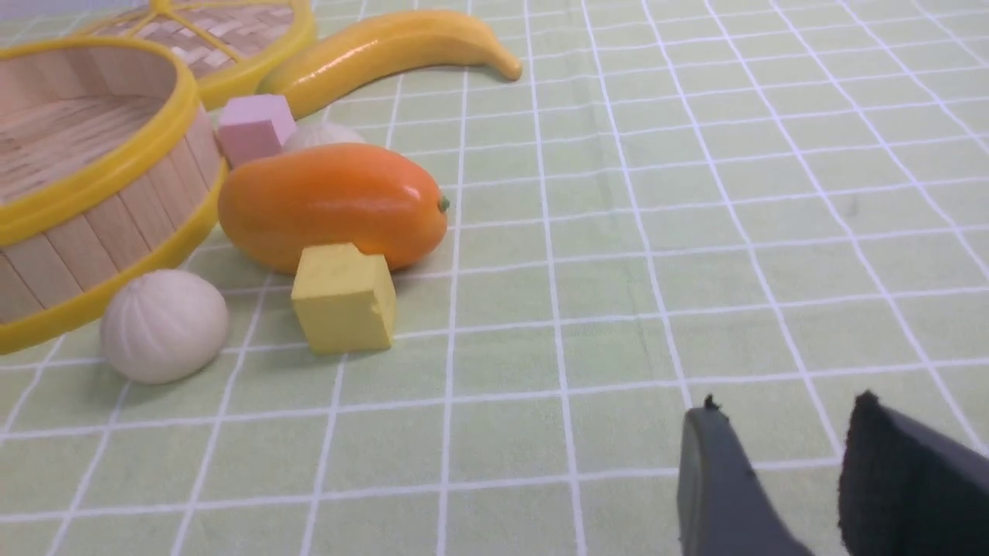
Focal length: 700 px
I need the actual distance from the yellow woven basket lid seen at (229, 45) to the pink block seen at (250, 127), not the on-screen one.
Taking depth into account, the yellow woven basket lid seen at (229, 45) and the pink block seen at (250, 127) are 158 mm apart.
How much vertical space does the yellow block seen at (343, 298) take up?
As it sits, the yellow block seen at (343, 298) is 34 mm tall.
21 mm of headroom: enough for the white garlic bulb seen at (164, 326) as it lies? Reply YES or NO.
NO
